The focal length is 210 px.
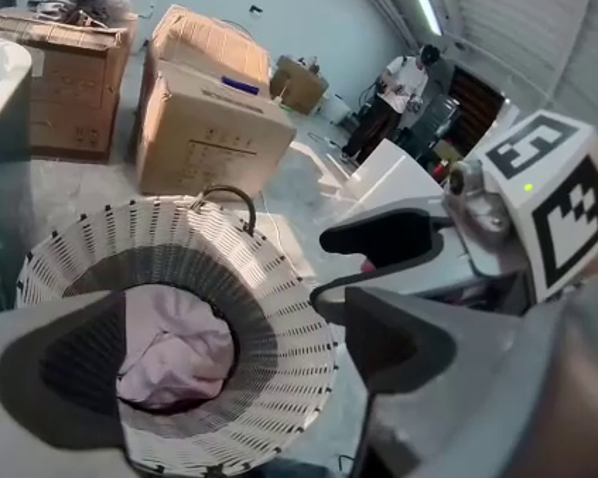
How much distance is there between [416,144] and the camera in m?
4.299

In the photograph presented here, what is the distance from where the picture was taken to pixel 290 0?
6.733 feet

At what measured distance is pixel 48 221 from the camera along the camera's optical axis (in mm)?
394

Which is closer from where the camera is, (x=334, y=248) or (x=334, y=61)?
(x=334, y=248)

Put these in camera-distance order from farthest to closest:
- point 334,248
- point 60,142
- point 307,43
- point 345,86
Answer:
point 345,86
point 307,43
point 60,142
point 334,248

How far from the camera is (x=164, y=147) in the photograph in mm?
556

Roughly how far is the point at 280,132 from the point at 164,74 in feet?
1.567

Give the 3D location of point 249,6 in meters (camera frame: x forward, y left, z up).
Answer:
(1.876, 0.478, 3.267)

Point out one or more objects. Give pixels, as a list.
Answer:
- white woven basket (286, 320)
- pale pink cloth (174, 350)
- person (400, 94)

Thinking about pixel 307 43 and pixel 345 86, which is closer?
pixel 307 43

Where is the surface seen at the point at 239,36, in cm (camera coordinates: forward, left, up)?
(73.6, 23.8, 100.3)

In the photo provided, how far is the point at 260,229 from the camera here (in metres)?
1.038

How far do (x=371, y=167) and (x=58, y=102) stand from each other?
2277 millimetres

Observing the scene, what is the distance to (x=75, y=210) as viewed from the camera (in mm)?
477

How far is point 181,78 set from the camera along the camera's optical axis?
0.492 meters

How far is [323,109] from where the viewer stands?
4.192m

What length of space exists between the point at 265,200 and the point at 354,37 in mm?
4368

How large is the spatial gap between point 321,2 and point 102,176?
417.0 centimetres
